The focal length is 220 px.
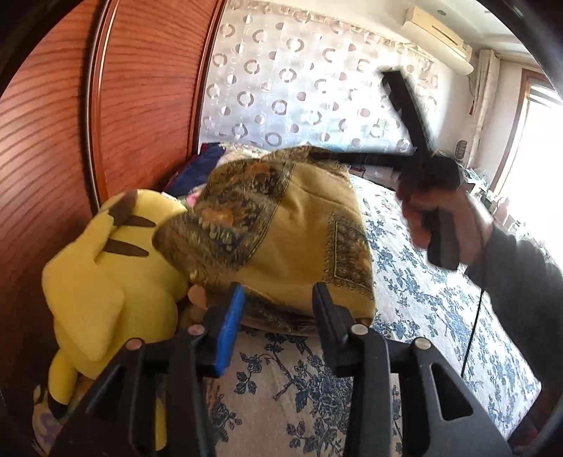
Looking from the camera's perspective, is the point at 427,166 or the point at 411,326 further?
the point at 411,326

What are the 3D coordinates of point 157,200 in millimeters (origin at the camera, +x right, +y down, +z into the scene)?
(-240, -64, 374)

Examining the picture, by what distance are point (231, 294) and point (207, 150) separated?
1.123m

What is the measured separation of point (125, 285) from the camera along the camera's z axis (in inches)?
9.77

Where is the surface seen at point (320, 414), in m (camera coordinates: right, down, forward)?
(0.030, 0.136, 0.118)

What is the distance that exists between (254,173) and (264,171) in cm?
1.3

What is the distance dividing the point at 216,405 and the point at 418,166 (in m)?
0.251

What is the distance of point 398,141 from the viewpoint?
178.4 centimetres

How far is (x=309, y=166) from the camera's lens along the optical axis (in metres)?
0.299

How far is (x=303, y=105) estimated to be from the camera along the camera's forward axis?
1695 mm

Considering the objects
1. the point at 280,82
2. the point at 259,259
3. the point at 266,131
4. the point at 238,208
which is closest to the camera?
the point at 259,259

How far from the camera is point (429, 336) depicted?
0.192 metres

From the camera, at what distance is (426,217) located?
19.0 centimetres

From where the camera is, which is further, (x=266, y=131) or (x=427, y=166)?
(x=266, y=131)

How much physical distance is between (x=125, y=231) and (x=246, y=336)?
0.296 metres

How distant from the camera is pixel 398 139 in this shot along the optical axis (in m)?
1.767

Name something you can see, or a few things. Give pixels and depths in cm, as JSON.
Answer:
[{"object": "plush toy", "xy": [106, 274], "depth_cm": 23.2}, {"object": "mustard scarf", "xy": [292, 232], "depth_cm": 19.2}, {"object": "bed", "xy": [415, 309], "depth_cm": 22.1}]

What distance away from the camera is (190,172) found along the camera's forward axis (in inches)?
31.21
